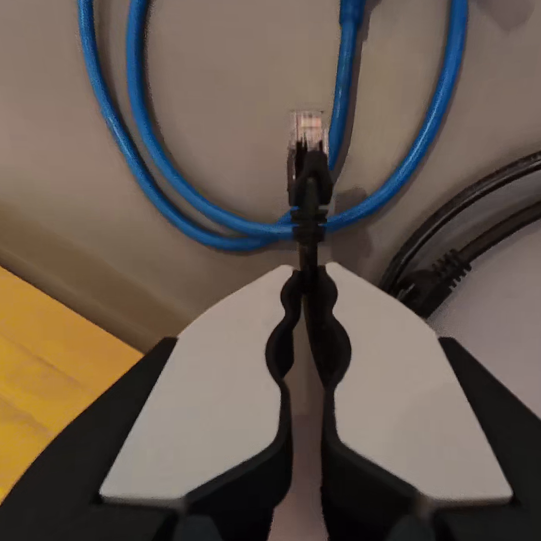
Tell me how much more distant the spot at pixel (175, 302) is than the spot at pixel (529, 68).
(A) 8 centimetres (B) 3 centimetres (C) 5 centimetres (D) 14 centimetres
(C)
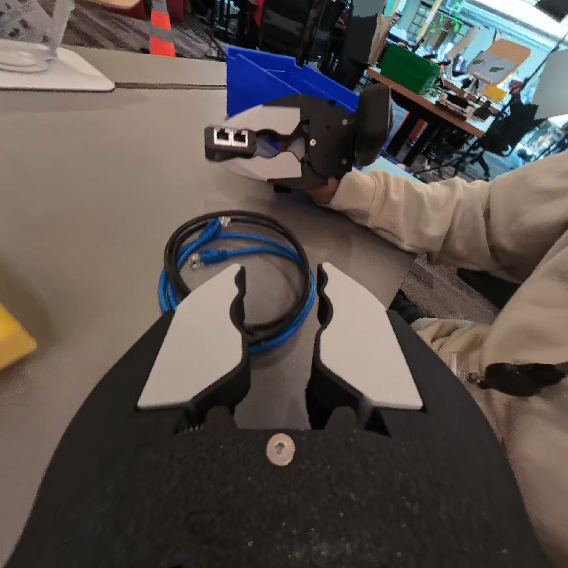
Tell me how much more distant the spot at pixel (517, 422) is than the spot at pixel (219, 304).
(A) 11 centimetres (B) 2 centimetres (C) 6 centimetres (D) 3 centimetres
(A)
